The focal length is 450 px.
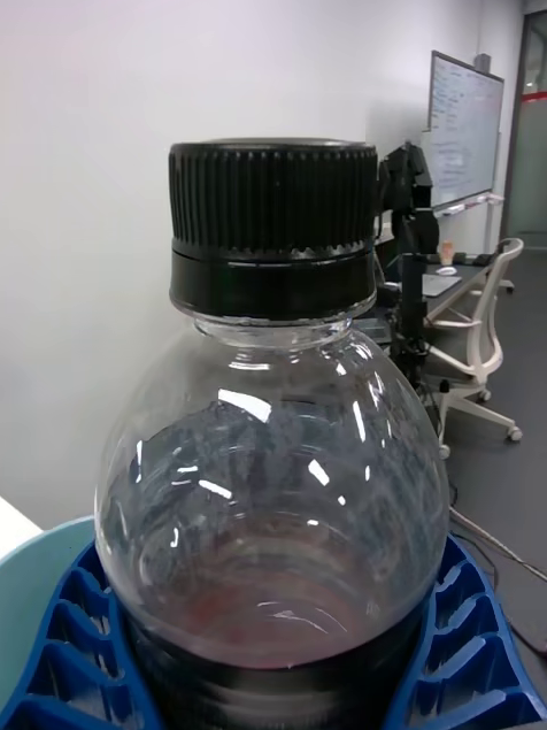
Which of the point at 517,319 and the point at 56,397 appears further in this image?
the point at 517,319

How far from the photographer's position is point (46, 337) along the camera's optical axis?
1386 millimetres

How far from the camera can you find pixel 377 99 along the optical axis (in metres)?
2.705

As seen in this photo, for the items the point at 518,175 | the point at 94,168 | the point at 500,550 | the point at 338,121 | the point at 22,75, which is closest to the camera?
the point at 22,75

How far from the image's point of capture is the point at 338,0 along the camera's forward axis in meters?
2.242

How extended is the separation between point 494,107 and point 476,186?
0.719 metres

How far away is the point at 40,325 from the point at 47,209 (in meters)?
0.345

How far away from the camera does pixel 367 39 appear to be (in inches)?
99.14

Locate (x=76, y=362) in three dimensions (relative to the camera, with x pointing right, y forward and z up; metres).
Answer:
(-0.651, 1.481, 0.008)

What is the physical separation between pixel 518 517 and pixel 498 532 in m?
0.129

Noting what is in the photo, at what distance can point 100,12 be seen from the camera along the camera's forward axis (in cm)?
133.8

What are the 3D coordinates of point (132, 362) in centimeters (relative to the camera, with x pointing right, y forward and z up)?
(-51.6, 165.2, 0.9)

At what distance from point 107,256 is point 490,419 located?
1872 millimetres

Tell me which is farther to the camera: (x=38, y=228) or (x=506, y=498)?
(x=506, y=498)

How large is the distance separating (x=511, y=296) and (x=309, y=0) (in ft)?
10.736

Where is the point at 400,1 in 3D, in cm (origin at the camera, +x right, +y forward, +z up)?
(77.5, 274.3, 221.9)

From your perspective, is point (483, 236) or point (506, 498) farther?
point (483, 236)

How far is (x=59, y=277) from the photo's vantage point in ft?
4.531

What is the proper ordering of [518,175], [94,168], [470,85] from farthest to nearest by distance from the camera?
[518,175] > [470,85] > [94,168]

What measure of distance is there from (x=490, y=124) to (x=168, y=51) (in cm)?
334.2

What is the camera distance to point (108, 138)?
1423 mm

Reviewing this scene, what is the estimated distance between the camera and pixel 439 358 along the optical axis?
2.020 metres

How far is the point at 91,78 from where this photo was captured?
1349mm
